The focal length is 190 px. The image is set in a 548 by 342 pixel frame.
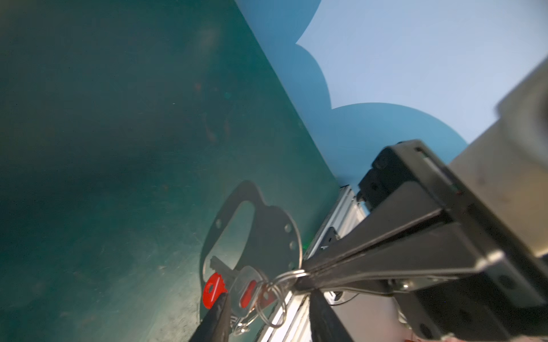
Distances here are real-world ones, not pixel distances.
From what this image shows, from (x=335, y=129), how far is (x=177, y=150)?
484 millimetres

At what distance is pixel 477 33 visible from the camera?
0.387 metres

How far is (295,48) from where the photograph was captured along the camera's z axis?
22.39 inches

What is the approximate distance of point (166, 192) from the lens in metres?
0.304

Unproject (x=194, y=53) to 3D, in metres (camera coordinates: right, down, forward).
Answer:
(-0.163, -0.275, 0.414)

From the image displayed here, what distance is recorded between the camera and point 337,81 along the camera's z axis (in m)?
0.555

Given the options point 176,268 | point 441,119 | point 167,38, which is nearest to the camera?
point 176,268

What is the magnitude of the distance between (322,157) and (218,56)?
408 millimetres

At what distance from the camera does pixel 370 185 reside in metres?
0.148

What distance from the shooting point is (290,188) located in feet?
1.628

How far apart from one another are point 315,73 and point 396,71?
0.209 meters

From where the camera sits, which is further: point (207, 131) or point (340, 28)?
point (340, 28)

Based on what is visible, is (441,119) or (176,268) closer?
(176,268)

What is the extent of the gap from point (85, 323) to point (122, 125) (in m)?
0.244

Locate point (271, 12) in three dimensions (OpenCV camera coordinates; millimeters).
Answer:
(6, -480, 554)

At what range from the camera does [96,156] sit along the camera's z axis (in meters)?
0.260

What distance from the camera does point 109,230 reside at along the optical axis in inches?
9.78

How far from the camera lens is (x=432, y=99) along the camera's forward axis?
1.534ft

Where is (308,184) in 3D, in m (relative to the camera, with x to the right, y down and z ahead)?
(0.109, -0.014, 0.548)

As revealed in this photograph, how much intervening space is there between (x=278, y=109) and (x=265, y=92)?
2.29 inches

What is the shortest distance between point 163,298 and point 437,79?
0.683m

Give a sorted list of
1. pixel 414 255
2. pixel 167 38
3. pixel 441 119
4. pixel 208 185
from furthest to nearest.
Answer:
1. pixel 441 119
2. pixel 167 38
3. pixel 208 185
4. pixel 414 255

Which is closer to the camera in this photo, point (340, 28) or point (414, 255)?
point (414, 255)
